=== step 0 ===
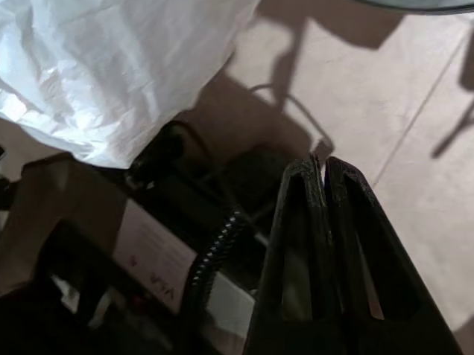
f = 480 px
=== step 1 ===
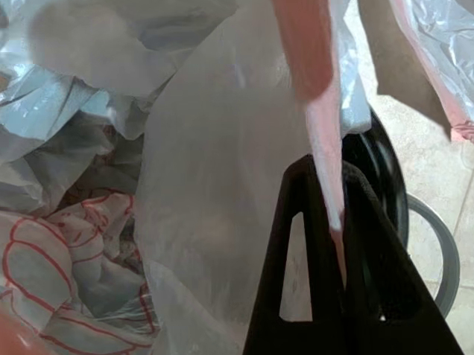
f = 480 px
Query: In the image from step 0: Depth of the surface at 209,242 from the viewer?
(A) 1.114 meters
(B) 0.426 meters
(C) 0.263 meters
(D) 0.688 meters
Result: B
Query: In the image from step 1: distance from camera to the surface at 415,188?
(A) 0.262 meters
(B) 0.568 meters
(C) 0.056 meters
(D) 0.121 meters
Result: B
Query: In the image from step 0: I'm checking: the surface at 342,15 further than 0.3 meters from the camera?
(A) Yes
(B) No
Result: A
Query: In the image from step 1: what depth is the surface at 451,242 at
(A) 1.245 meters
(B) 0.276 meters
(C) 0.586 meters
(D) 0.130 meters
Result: C
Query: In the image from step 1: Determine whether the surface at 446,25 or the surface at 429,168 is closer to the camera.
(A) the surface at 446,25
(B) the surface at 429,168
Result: A
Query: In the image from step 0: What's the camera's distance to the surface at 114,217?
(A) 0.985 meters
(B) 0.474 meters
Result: B
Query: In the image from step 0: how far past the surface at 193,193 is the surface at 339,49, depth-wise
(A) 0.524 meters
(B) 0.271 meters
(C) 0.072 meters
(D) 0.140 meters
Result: C
